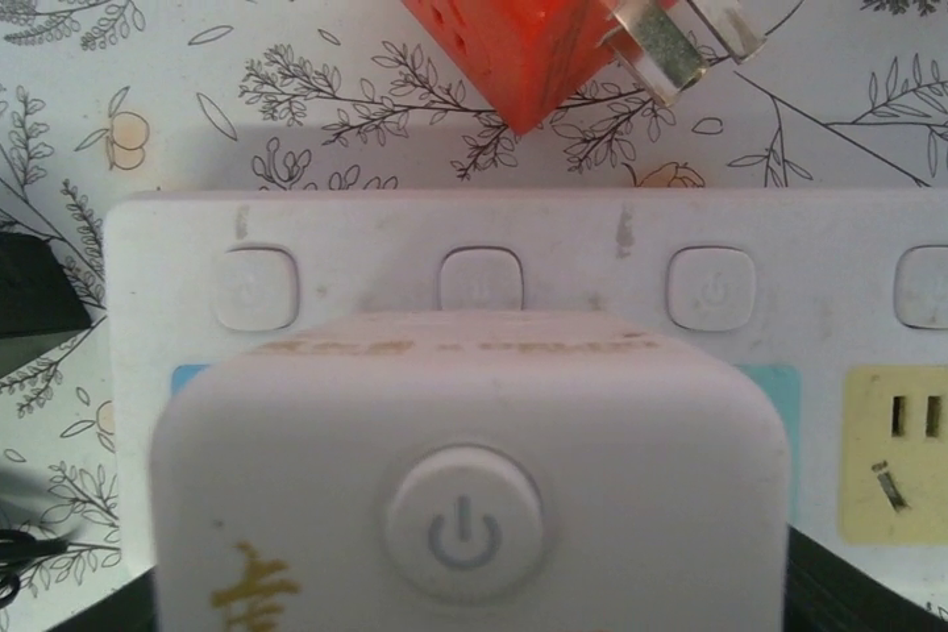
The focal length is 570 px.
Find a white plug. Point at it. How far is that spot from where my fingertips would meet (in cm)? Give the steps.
Where the fingertips would meet: pixel (500, 522), depth ~ 9.5 cm
White plug: pixel (439, 470), depth ~ 4.3 cm
Ahead = object depth - fingertip depth = 4.3 - 9.5 = -5.2 cm
Right of the fingertips ~ -0.6 cm
Down from the fingertips ~ -2.2 cm
Total distance = sqrt(ahead**2 + right**2 + down**2) = sqrt((-5.2)**2 + (-0.6)**2 + (-2.2)**2) = 5.7 cm
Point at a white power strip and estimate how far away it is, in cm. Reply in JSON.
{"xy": [814, 283], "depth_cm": 10.2}
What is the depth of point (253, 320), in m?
0.104
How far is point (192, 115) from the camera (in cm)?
13.3
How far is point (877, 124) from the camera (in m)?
0.129
